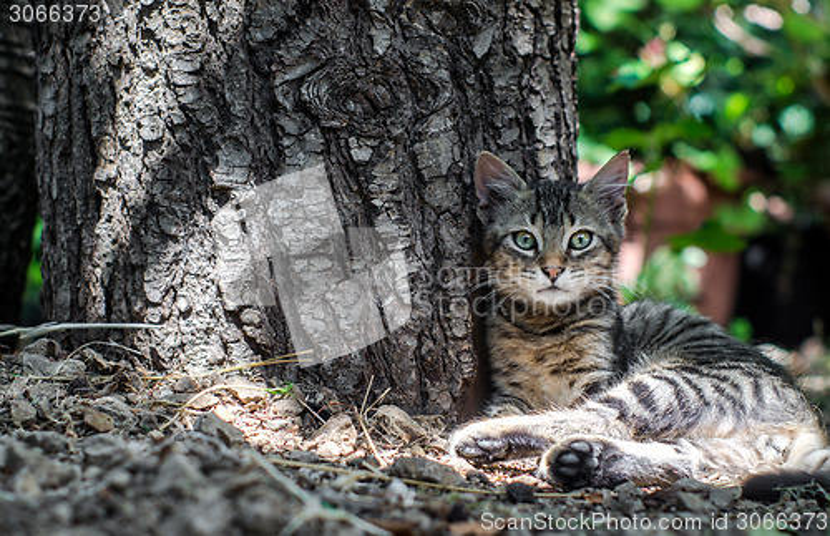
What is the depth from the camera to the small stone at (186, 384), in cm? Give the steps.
Edges: (172, 385), (198, 385)
True span parallel to the image plane ≈ 8.7 cm
Span in the image = 198 − 172 = 26 px
Focal length ≈ 640 px
Depth = focal length × true span ÷ span in the image = 640 × 8.7 ÷ 26 = 214.2 cm
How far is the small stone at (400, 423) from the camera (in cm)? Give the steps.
Edges: (379, 406), (417, 440)
True span parallel to the image plane ≈ 18.0 cm
Span in the image = √((417 − 379)² + (440 − 406)²) = 51 px
Depth = focal length × true span ÷ span in the image = 640 × 18.0 ÷ 51 = 225.9 cm
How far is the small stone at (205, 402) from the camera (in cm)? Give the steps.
Edges: (189, 407), (218, 397)
True span parallel to the image plane ≈ 10.1 cm
Span in the image = √((218 − 189)² + (407 − 397)²) = 31 px
Depth = focal length × true span ÷ span in the image = 640 × 10.1 ÷ 31 = 208.5 cm
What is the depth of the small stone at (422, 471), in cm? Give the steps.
Edges: (388, 468), (466, 481)
True span parallel to the image plane ≈ 22.8 cm
Span in the image = √((466 − 388)² + (481 − 468)²) = 79 px
Depth = focal length × true span ÷ span in the image = 640 × 22.8 ÷ 79 = 184.7 cm
